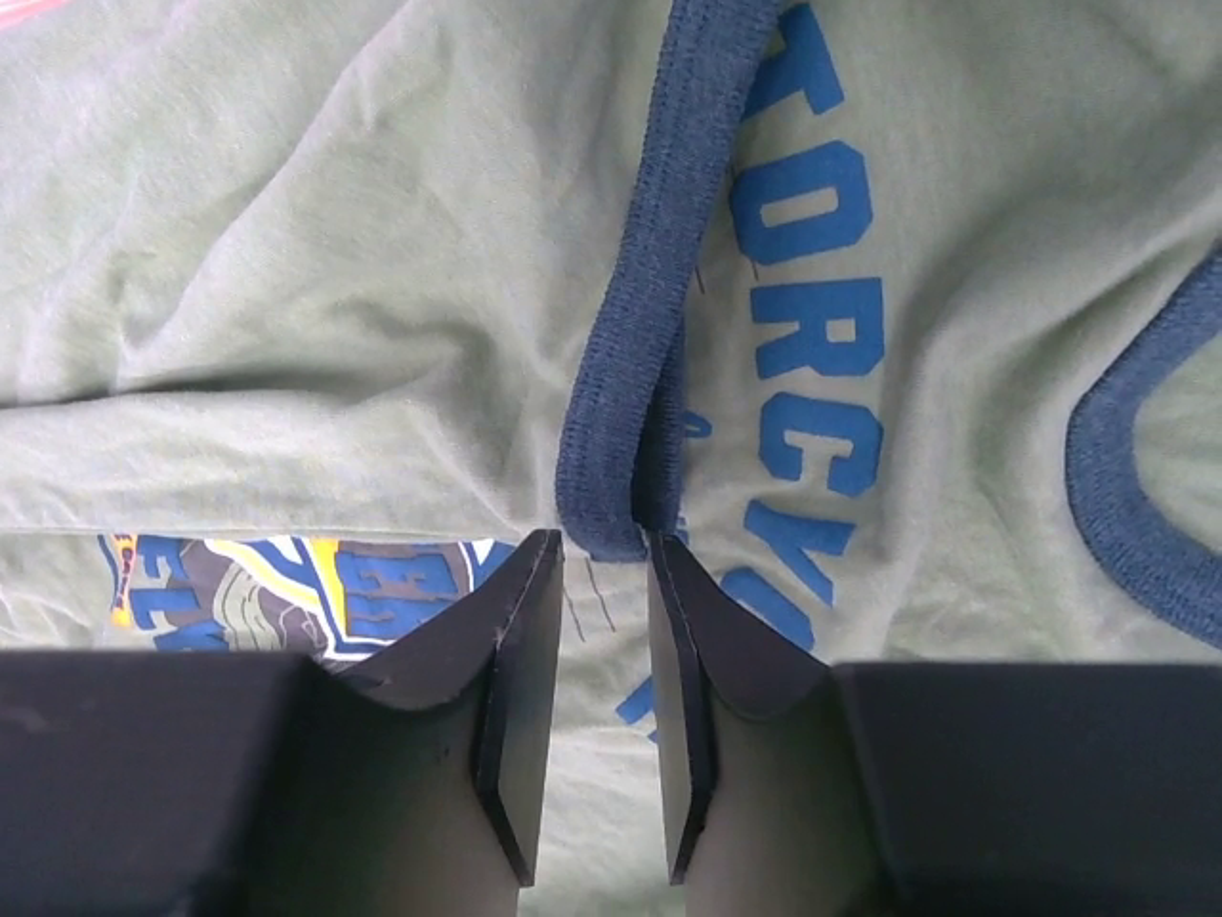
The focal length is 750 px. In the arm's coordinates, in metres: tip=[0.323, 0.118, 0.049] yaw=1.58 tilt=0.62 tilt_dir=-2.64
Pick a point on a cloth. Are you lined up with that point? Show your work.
Cloth: pixel (312, 239)
Going straight down, the gripper lands at: (615, 528)
Offset right in the picture ≈ -0.081 m
Offset up in the picture ≈ 0.056 m
Picture right, in the arm's axes = (cos(yaw), sin(yaw)) = (cos(1.58), sin(1.58)) = (-0.009, 1.000)
Picture up, in the arm's axes = (-sin(yaw), cos(yaw)) = (-1.000, -0.009)
Move = offset right × picture right + offset up × picture up = -0.081 × (-0.009, 1.000) + 0.056 × (-1.000, -0.009) = (-0.055, -0.082) m
New position = tip + move = (0.323, 0.118) + (-0.055, -0.082) = (0.268, 0.036) m
Length of the move = √((-0.055)² + (-0.082)²) = 0.099 m
Lined up (within 0.02 m)? 0.099 ≥ 0.02, so no
